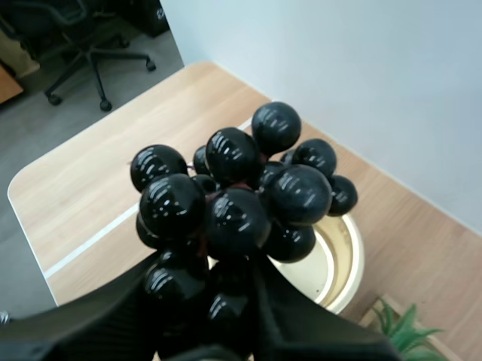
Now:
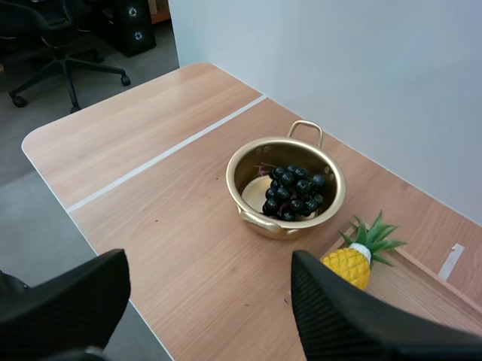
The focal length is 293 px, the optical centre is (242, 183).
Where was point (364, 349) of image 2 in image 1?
on the gripper
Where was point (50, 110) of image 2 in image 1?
[82, 105]
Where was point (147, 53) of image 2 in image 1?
[172, 31]
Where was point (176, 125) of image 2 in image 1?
hidden
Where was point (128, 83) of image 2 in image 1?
[153, 68]
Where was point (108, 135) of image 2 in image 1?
[92, 172]
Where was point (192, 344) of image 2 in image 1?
out of view
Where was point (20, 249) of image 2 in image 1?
hidden
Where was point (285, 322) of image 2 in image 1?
out of view
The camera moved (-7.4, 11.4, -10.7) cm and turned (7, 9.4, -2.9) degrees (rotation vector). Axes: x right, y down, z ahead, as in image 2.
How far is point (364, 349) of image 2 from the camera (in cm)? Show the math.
Same point in image 1: it moves with the camera, so can't triangulate
Depth ≈ 6.0 cm
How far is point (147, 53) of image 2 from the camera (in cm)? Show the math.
Same point in image 1: (172, 31)
Lens distortion: small
With the camera's turn undone = (172, 31) rotated by (-7, -9.4, 2.9) degrees = (131, 63)
Disparity in x = 131 - 147 = -16 px
Pixels from centre = 131 - 242 = -111 px
Depth = (focal length · move right - pixels from centre · move ahead) / disparity = (293 · (-7.4) - (-111) · (-10.7)) / (-16) = (-2168.2 - 1187.7) / (-16) = -3355.9 / (-16) = 209.7 cm
